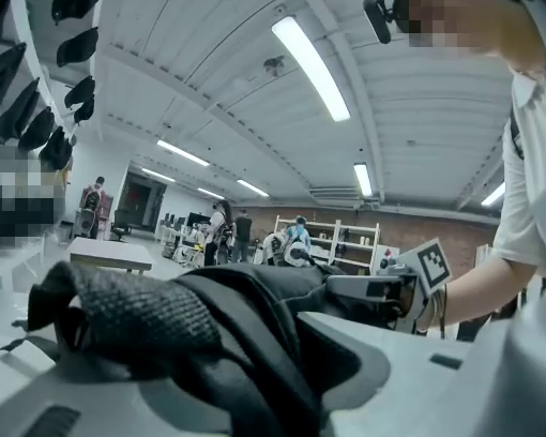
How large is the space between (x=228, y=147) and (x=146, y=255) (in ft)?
9.47

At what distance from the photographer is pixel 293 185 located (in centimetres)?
458.9

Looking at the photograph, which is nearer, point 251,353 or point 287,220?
point 251,353

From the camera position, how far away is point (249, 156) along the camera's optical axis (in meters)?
3.63

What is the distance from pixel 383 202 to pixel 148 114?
5633 millimetres

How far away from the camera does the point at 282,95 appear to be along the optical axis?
6.140ft

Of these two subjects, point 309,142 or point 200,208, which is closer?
point 309,142

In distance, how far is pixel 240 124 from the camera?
256.0 cm

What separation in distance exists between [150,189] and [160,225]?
4.059 feet

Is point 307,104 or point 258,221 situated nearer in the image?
point 307,104

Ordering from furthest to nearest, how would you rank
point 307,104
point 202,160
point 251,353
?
point 202,160
point 307,104
point 251,353

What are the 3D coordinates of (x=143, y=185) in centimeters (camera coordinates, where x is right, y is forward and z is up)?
(-405.8, 423.7, 112.0)

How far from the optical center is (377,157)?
2.26 meters

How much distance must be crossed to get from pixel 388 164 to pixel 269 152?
229.1 cm

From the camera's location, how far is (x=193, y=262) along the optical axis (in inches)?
139.69

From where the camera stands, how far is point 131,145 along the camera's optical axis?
337.3 cm

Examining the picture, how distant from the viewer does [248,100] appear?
79.91 inches

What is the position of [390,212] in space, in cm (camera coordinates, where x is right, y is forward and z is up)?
(303.4, 369.4, 20.1)

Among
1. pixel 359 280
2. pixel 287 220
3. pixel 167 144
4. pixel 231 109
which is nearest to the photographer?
pixel 359 280

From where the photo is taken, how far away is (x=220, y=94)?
197.2 cm

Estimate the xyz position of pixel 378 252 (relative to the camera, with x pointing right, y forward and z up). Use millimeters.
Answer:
(2406, 3259, -727)

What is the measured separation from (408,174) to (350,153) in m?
1.28

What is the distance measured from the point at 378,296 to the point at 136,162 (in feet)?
19.00
